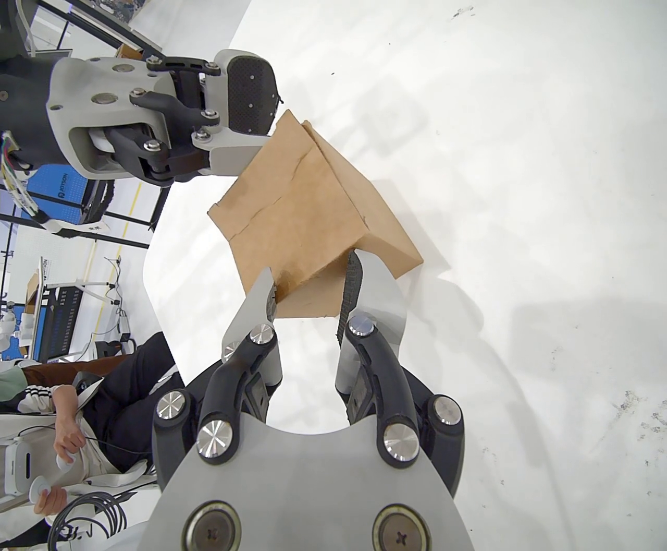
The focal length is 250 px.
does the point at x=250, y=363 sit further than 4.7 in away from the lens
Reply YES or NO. NO
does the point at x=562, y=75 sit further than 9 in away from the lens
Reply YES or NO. NO
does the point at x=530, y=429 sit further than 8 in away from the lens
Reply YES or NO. NO
